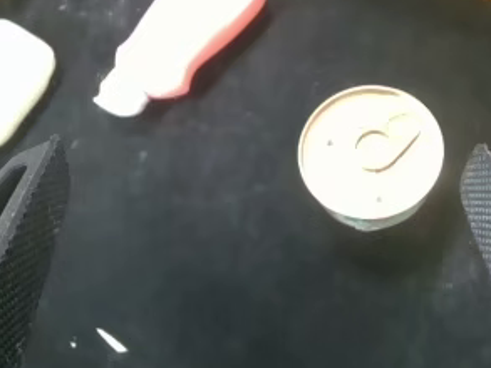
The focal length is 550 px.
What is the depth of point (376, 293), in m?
0.269
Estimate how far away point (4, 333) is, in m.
0.091
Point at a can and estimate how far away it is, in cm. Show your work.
Location: (371, 141)
Edges: (322, 204), (422, 103)
Size in the image = sqrt((422 - 322)**2 + (204 - 103)**2) = 142 px
Physical size ~ 6.7 cm
Depth = focal length * physical size / size in the image = 550 * 6.7 / 142 = 26.0 cm
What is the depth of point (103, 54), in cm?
36.3
